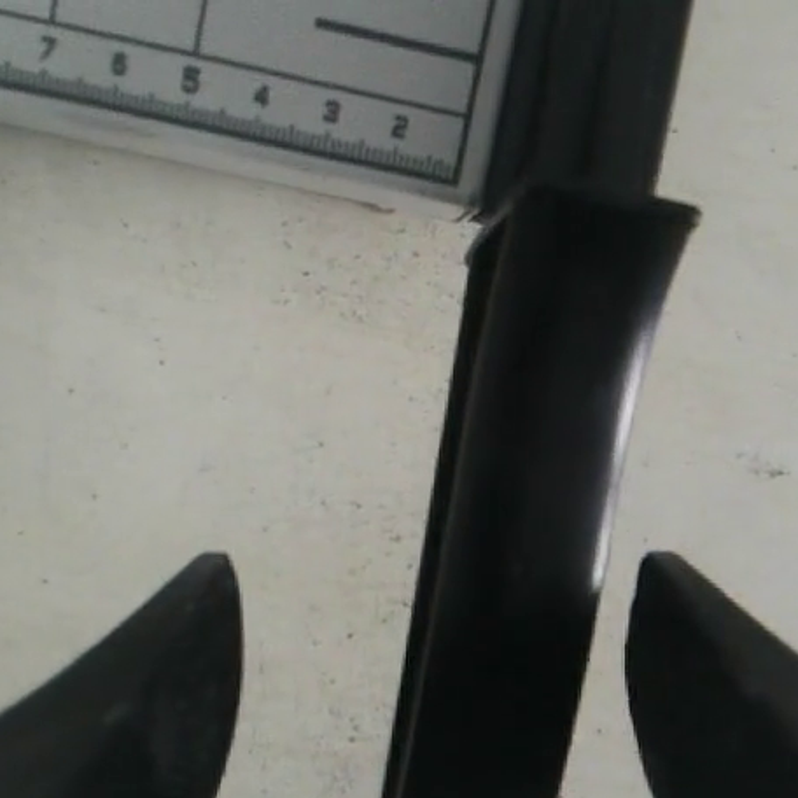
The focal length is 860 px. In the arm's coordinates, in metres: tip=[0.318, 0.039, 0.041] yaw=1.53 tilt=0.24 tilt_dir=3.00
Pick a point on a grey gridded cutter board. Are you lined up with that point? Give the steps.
Grey gridded cutter board: pixel (349, 97)
Going straight down, the gripper lands at: (438, 612)
Offset right in the image: about -0.015 m
Offset up in the image: about 0.071 m
Image right, in the arm's axes = (cos(yaw), sin(yaw)) = (cos(1.53), sin(1.53)) = (0.041, 0.999)
Image up, in the arm's axes = (-sin(yaw), cos(yaw)) = (-0.999, 0.041)
Move = offset right * image right + offset up * image up = -0.015 * (0.041, 0.999) + 0.071 * (-0.999, 0.041) = (-0.072, -0.012) m
Target = tip + move = (0.318, 0.039) + (-0.072, -0.012) = (0.246, 0.027) m
Distance to move = sqrt((-0.072)^2 + (-0.012)^2) = 0.073 m
Lined up (within 0.02 m)? 0.073 >= 0.02, so no
